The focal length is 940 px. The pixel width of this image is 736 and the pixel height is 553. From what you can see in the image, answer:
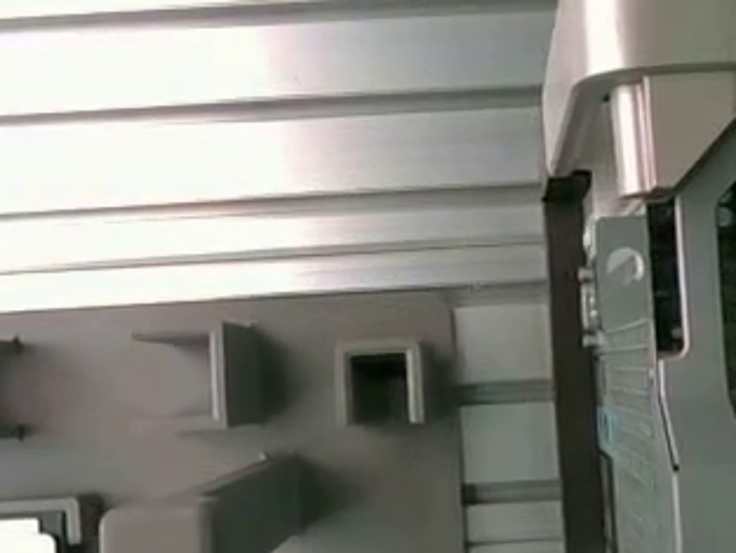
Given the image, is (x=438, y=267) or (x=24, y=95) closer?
(x=438, y=267)

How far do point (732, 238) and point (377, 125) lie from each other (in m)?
0.15

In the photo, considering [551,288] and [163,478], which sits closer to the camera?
[551,288]

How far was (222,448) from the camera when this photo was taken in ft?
1.23

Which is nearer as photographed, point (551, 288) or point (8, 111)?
point (551, 288)

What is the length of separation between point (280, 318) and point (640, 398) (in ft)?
0.58

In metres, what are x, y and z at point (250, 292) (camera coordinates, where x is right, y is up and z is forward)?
(-0.046, -0.007, 0.386)

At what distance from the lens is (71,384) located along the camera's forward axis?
1.267 ft

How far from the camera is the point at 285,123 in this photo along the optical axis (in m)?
0.39

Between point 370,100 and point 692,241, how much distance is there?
199mm

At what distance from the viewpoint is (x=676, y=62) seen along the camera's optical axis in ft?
0.67

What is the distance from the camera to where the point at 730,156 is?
214 millimetres

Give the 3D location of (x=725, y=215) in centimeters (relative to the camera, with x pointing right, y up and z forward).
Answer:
(13.3, 2.3, 33.5)

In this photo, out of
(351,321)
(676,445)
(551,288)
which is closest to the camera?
(676,445)

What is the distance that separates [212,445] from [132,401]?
3.6 centimetres

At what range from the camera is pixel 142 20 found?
40.3 centimetres

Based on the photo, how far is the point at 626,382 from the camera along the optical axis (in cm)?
26.2

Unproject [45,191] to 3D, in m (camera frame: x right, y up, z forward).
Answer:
(-0.128, 0.033, 0.401)

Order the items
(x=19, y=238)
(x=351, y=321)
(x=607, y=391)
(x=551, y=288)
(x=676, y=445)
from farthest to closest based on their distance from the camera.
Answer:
(x=19, y=238) > (x=351, y=321) > (x=551, y=288) > (x=607, y=391) > (x=676, y=445)

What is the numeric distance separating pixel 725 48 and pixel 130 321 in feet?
0.86

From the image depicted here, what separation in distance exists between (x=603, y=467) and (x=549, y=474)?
3.6 centimetres

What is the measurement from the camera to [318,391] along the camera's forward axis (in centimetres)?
37.3

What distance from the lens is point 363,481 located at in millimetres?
367
